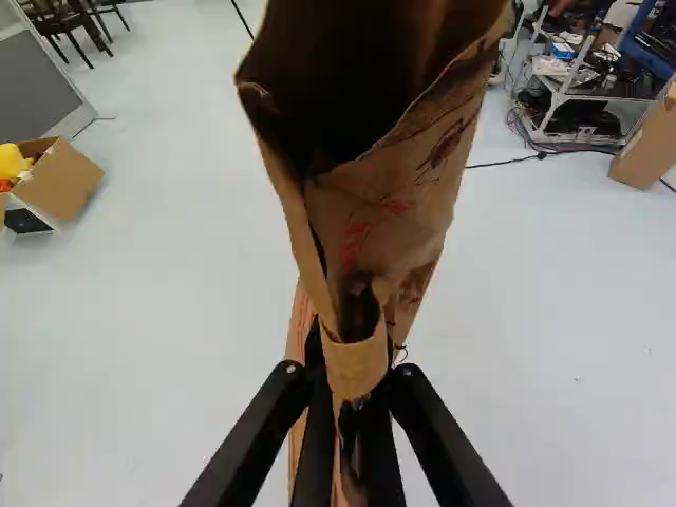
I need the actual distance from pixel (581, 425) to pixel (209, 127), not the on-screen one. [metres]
approx. 2.534m
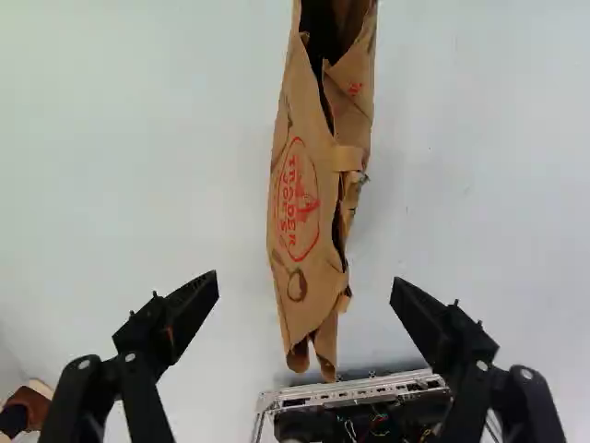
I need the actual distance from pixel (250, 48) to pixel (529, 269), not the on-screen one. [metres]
approx. 0.835m
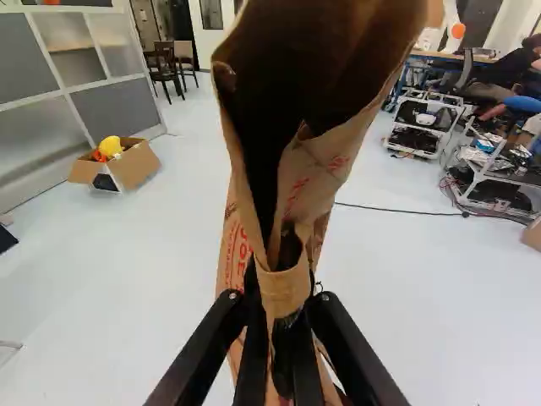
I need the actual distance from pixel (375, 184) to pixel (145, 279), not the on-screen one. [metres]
approx. 1.875m
